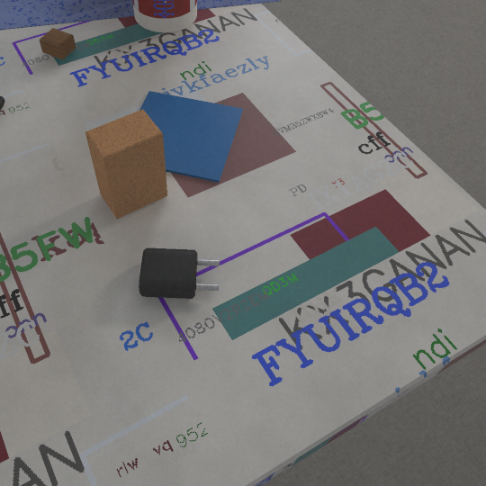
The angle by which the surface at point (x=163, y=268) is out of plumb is 90°.
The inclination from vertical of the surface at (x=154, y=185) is 0°.
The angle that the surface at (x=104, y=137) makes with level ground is 0°.
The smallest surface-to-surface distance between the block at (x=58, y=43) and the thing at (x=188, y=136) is 3.7 in.
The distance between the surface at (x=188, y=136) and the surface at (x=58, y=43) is 6.3 in.
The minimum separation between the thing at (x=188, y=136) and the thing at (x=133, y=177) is 0.2 in.
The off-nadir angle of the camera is 35°.
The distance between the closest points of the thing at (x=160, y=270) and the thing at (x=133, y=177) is 1.6 in.
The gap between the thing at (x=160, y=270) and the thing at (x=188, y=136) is 2.9 in.
